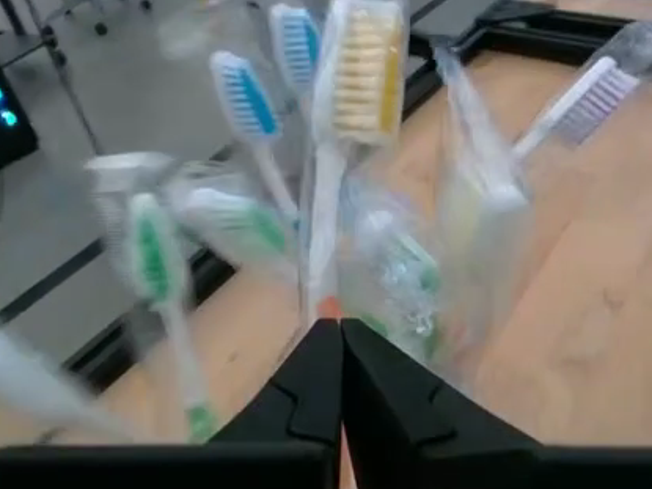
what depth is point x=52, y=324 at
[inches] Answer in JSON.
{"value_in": 54.2}
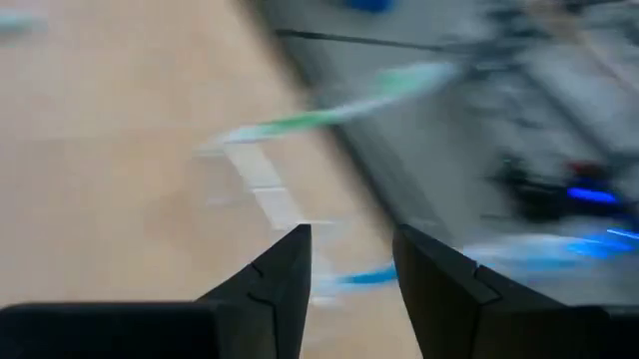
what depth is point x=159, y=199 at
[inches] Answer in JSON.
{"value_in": 9.4}
